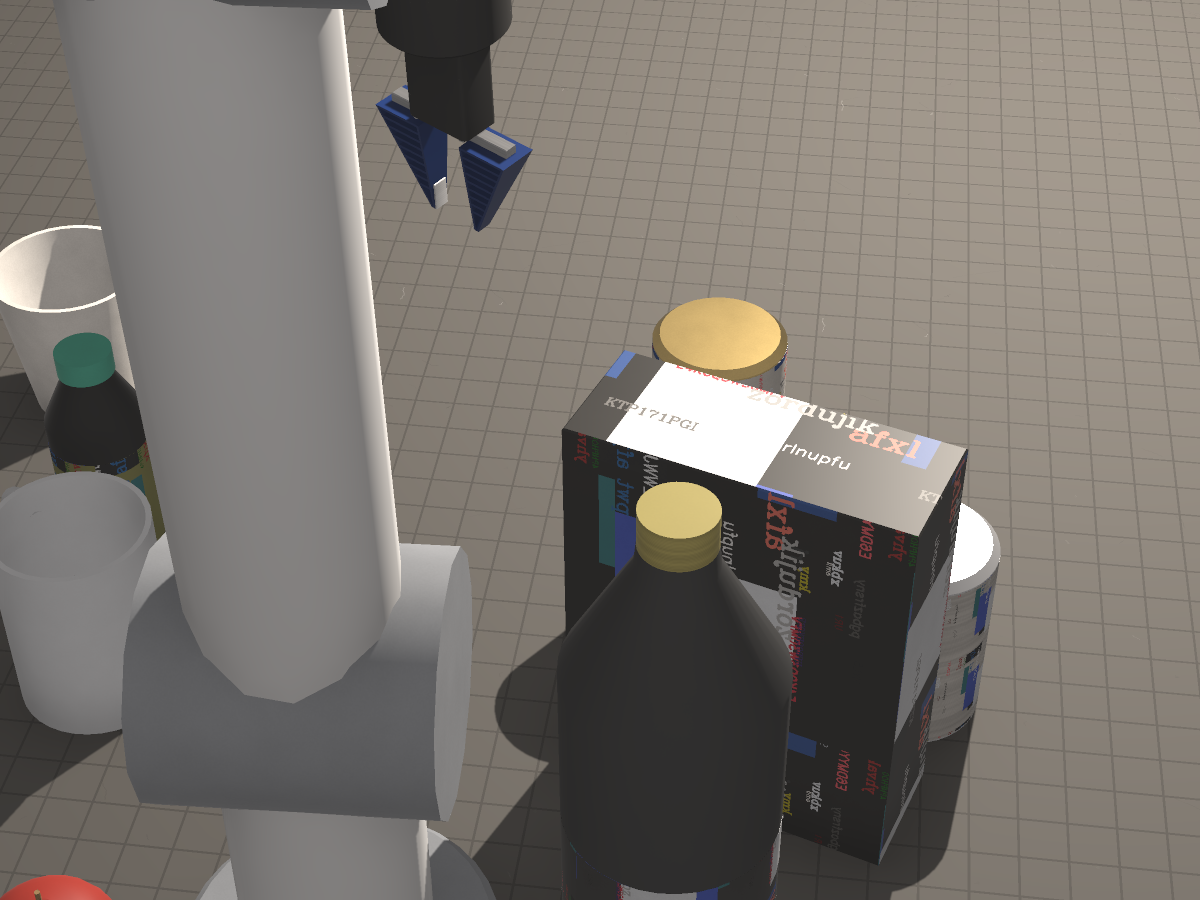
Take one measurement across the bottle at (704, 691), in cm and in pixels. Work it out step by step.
Real size ≈ 8.6 cm
Edges: (557, 691), (791, 691)
Apparent size = 791 - 557 = 234 px
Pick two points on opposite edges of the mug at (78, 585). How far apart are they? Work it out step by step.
Real size ≈ 13.2 cm
Edges: (78, 472), (78, 733)
Apparent size = 733 - 472 = 261 px
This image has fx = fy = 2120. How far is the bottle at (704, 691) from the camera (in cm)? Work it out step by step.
Depth = focal length × real size / apparent size = 2120 × 8.6 / 234 = 77.9 cm
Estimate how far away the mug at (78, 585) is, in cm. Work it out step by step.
Depth = focal length × real size / apparent size = 2120 × 13.2 / 261 = 107.2 cm
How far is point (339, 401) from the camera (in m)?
0.702
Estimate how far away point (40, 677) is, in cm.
106.0
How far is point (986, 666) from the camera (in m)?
1.115
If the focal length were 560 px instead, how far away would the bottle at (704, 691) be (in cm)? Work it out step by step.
Depth = focal length × real size / apparent size = 560 × 8.6 / 234 = 20.6 cm
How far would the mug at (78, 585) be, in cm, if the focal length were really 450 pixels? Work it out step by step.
Depth = focal length × real size / apparent size = 450 × 13.2 / 261 = 22.8 cm
